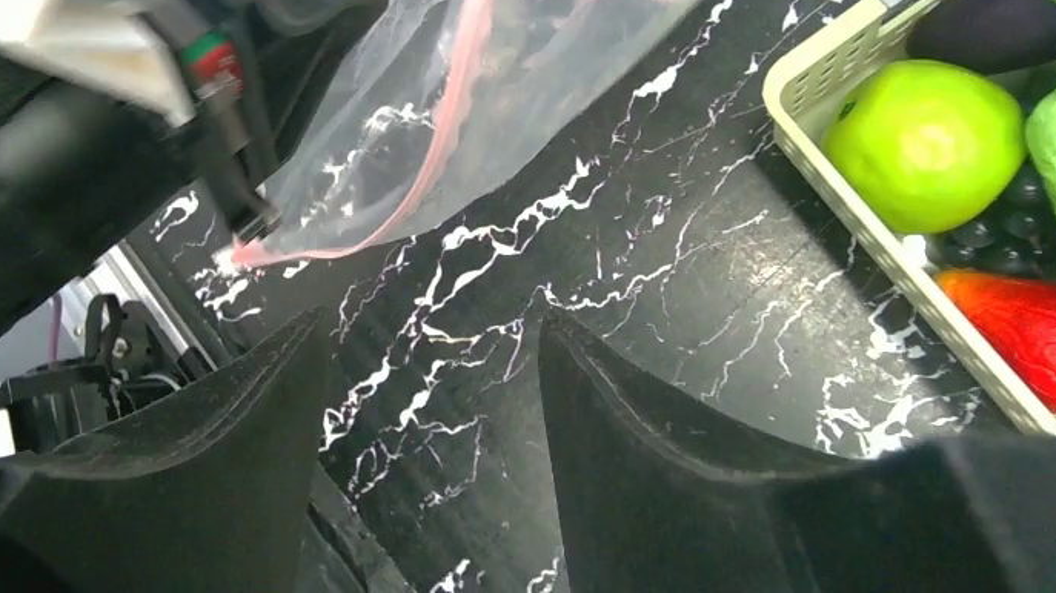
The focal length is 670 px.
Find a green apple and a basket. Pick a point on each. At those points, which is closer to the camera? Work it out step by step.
Green apple: pixel (921, 143), depth ≈ 28.7 cm
Basket: pixel (812, 77), depth ≈ 32.3 cm
Depths: 28.7 < 32.3
Closer to the camera: green apple
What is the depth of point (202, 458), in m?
0.068
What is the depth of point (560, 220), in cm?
42.5
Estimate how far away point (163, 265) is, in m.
0.549
